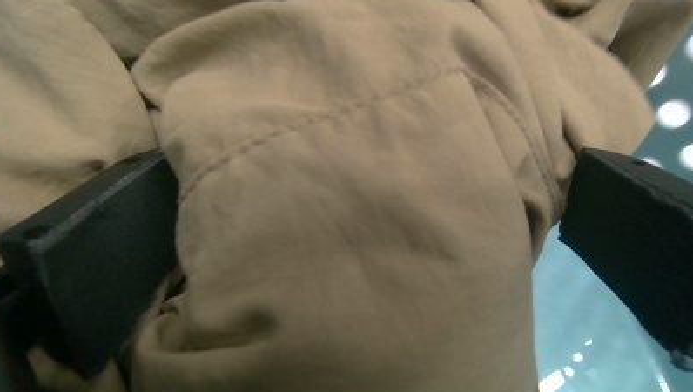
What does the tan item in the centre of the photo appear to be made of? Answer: It appears to be made of woven fabric.
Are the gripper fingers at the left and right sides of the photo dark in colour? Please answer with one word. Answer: Yes
Need depth of pixel column 669, row 84 from the camera. I need it in inches. Answer: Approximately 7.5 inches.
Find the distance between pixel column 126, row 253 and the camera. I need it in inches. Answer: Depth: 2.7 inches.
Depth reading at the cloth at column 356, row 222 (inches)? Answer: 2.2 inches, roughly.
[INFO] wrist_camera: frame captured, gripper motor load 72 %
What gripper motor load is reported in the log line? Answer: The reported gripper motor load is 72 %.
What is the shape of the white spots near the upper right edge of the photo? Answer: Round dots
